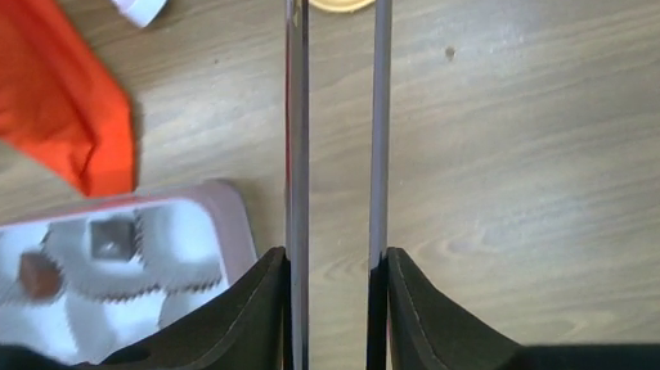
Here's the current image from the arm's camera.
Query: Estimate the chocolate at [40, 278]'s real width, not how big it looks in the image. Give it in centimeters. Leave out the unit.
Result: 2.9
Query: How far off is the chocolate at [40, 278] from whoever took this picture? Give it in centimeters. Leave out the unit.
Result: 34.0
